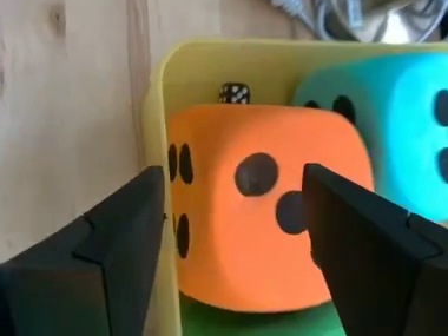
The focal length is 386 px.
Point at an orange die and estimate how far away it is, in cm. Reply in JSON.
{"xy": [255, 208], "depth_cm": 14.6}
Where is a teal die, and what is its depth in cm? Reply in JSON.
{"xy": [408, 136], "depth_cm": 17.3}
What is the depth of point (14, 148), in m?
0.191
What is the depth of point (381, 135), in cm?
17.5
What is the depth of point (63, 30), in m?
0.201
